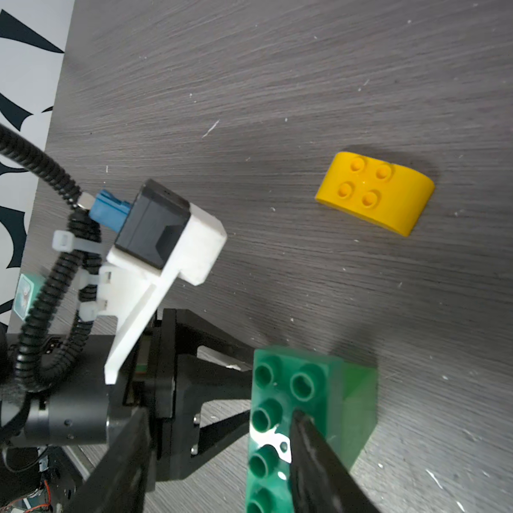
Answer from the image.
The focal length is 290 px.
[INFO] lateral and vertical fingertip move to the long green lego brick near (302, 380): Right: 29 mm; up: 0 mm
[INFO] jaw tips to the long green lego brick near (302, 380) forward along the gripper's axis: 16 mm
